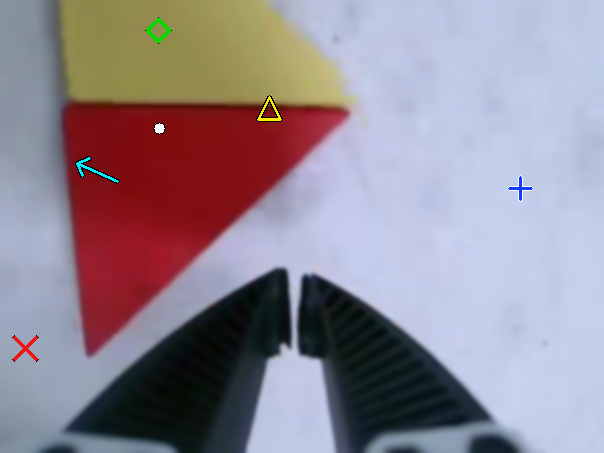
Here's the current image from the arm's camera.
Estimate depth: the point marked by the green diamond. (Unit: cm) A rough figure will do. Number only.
13
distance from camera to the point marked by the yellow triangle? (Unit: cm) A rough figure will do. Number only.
13
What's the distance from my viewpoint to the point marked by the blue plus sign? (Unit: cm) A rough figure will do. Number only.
14
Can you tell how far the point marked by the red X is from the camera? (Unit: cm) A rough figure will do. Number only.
15
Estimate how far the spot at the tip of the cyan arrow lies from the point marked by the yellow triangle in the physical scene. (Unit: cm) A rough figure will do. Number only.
5
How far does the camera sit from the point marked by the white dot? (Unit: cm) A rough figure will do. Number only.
13
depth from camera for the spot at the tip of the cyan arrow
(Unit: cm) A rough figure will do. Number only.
14
